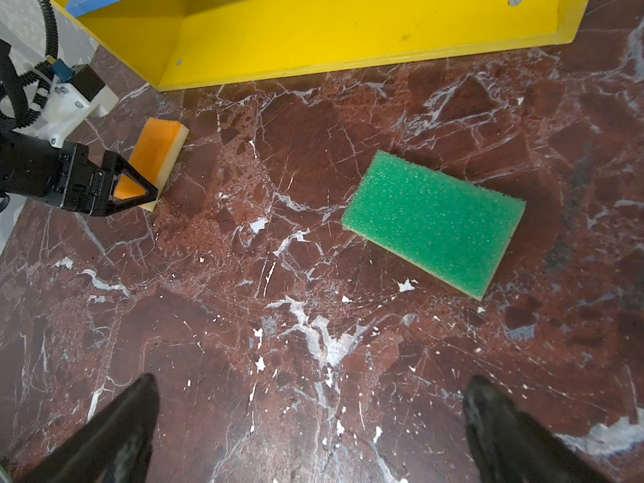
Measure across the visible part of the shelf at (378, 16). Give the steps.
Actual size ≈ 51.5 cm
Opposite edges: (70, 16), (583, 16)
Size in the image = 583 − 70 = 513 px
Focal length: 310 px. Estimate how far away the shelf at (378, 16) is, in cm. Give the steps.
Depth = focal length × actual size / size in the image = 310 × 51.5 / 513 = 31.1 cm
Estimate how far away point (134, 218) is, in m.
0.413
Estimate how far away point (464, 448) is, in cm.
19.5
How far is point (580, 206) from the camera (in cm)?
20.7
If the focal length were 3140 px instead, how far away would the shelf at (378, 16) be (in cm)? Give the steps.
Depth = focal length × actual size / size in the image = 3140 × 51.5 / 513 = 315.2 cm
